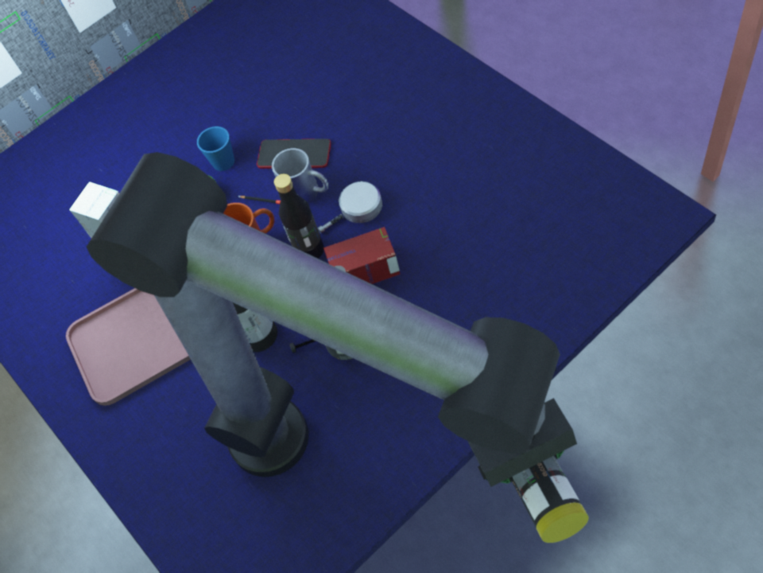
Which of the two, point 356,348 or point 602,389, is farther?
point 602,389

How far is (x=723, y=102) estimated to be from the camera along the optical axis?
254.5cm

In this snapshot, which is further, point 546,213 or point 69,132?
point 69,132

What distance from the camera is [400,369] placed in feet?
3.283

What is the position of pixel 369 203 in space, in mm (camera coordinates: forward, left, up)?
(1808, 25, 167)

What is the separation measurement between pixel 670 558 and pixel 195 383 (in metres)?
1.331

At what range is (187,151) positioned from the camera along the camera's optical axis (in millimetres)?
1996

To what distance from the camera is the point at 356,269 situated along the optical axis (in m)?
1.692

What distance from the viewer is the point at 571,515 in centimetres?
113.7

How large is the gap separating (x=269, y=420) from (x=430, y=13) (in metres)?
2.322

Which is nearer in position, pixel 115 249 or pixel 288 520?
pixel 115 249

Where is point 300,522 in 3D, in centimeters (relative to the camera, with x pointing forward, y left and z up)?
(153.2, 13.8, -40.3)

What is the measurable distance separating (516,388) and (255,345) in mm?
801

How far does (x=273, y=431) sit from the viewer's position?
4.839ft

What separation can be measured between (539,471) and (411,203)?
31.13 inches

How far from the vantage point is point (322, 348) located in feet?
5.565

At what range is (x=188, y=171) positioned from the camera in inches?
38.06
